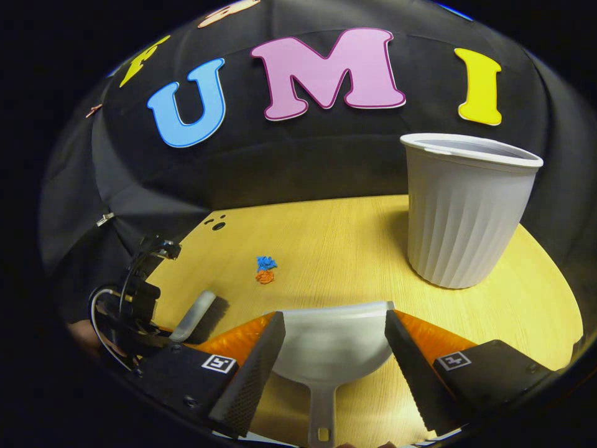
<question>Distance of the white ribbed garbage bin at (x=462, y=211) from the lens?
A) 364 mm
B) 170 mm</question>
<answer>B)</answer>
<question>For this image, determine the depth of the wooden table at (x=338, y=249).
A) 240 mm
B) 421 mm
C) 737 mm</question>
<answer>B)</answer>
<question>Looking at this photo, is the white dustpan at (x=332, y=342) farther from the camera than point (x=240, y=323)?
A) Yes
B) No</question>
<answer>B)</answer>
